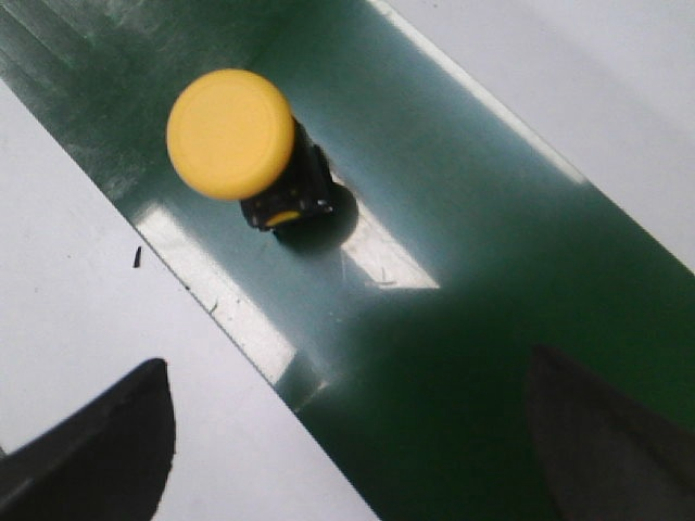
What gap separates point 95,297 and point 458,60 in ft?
0.809

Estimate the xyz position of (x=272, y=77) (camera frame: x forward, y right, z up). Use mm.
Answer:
(236, -32, 75)

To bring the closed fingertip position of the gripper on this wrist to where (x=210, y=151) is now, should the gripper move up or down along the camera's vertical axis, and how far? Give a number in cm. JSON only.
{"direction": "up", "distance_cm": 5.8}

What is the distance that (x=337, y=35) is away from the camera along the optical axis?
0.766ft

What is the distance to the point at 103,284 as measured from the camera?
311 mm

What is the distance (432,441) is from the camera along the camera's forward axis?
207 mm

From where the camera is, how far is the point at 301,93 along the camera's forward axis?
23.3cm

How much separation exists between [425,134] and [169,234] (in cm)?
11.7

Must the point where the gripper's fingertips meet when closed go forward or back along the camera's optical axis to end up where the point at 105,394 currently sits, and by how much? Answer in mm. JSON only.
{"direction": "back", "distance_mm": 23}

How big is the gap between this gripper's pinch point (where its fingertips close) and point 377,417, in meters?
0.101

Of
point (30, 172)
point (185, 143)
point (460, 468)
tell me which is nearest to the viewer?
point (185, 143)

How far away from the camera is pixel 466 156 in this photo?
0.217 m

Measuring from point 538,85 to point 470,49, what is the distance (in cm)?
4.2

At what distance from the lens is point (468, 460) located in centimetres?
20.4

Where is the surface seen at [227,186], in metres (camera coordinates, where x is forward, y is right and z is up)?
(0.142, -0.031, 0.016)

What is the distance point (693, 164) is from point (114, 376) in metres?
0.329

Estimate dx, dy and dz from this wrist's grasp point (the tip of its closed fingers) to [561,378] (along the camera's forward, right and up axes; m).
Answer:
(-0.018, 0.037, 0.008)

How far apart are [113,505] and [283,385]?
130 millimetres

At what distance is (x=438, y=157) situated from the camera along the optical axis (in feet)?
0.719

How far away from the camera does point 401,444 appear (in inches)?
8.19

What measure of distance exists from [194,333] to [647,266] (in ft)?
0.737

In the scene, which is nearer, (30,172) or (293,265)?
(293,265)

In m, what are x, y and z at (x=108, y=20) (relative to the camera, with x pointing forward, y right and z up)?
(0.251, -0.110, 0.106)

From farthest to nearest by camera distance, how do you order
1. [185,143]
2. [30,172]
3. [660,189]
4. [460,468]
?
[30,172] > [660,189] > [460,468] > [185,143]

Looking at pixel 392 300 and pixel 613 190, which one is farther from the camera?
pixel 613 190

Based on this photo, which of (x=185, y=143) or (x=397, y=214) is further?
(x=397, y=214)

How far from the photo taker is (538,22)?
29.4cm
